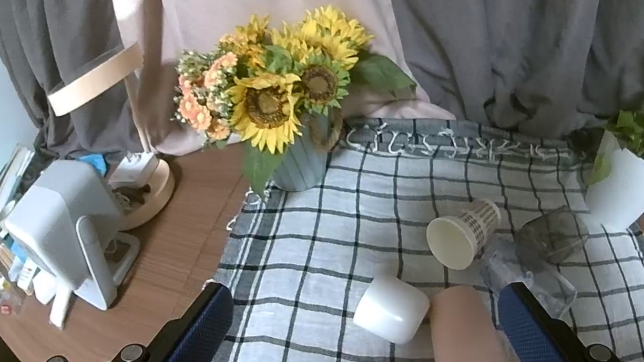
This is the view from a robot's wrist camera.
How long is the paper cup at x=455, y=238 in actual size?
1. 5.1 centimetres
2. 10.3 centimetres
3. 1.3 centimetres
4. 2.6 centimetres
2
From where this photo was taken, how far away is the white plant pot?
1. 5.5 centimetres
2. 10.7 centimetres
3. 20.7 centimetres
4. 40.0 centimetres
4
